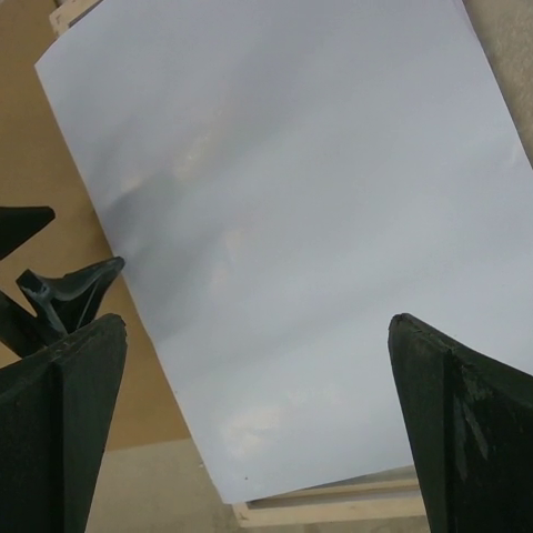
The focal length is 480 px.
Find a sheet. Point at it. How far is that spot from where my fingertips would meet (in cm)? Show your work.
Where the fingertips would meet: at (256, 323), depth ≈ 15.0 cm
Sheet: at (290, 136), depth ≈ 33.2 cm
Ahead = object depth - fingertip depth = 33.2 - 15.0 = 18.2 cm
Right of the fingertips ≈ 2.1 cm
Down from the fingertips ≈ -11.0 cm
Total distance = √(ahead² + right² + down²) = √(18.2² + 2.1² + (-11.0)²) = 21.4 cm
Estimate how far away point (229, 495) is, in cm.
41.4
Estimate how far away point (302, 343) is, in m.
0.358
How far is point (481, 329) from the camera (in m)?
0.306
